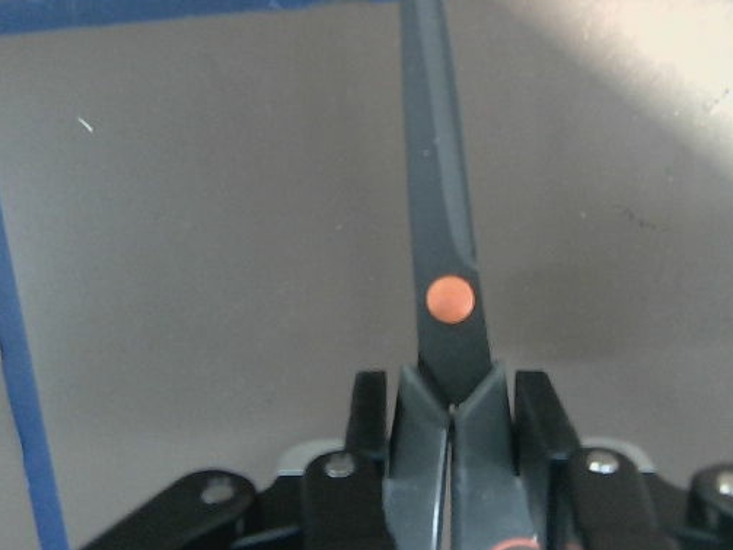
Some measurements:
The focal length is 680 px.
[INFO] camera depth of the spot at pixel (57,51): 7.6 inches
[INFO] camera depth of the spot at pixel (573,108): 6.9 inches
[INFO] camera depth of the spot at pixel (488,474): 5.5 inches
[INFO] camera depth of the spot at pixel (91,315): 8.3 inches
